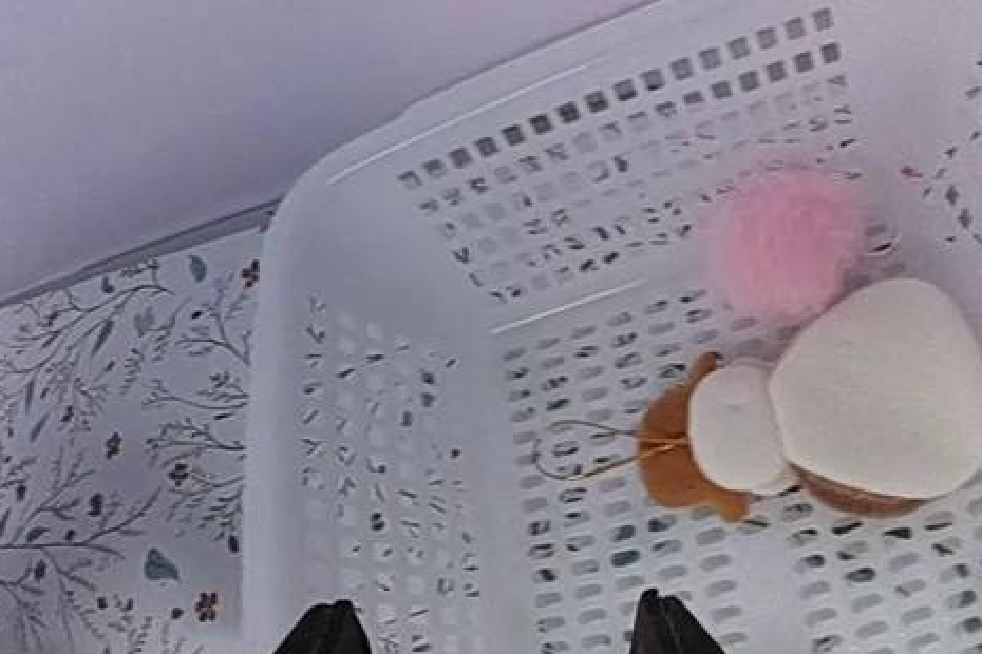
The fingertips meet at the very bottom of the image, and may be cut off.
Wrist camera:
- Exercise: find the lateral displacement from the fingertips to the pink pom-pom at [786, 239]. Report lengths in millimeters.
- That's 101 mm right.
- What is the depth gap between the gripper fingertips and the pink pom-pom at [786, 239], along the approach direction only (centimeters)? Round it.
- Around 15 cm forward.
